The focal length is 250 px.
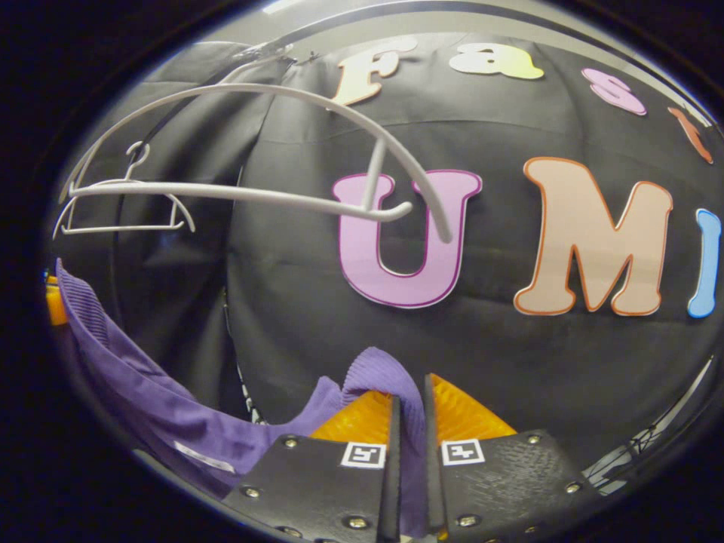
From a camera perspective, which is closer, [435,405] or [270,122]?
[435,405]

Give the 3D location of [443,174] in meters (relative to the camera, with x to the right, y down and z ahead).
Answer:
(0.136, -0.196, 0.374)

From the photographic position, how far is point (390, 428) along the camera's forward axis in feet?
0.253

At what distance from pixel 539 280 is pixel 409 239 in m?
0.240

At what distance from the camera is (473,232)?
1.181 ft

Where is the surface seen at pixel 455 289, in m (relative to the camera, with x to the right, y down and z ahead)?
(0.154, 0.035, 0.374)

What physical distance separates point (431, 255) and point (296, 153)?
477mm

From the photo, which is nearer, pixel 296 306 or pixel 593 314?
pixel 593 314

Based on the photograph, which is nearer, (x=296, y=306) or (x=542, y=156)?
(x=542, y=156)

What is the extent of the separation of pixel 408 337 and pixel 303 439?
369 mm

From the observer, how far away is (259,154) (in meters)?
0.583

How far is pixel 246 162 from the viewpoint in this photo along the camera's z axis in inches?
23.23

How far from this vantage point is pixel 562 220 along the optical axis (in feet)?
0.906

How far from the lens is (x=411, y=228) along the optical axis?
1.369ft

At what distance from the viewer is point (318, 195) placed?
526mm

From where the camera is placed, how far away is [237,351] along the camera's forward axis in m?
0.619

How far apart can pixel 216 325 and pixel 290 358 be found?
259 millimetres
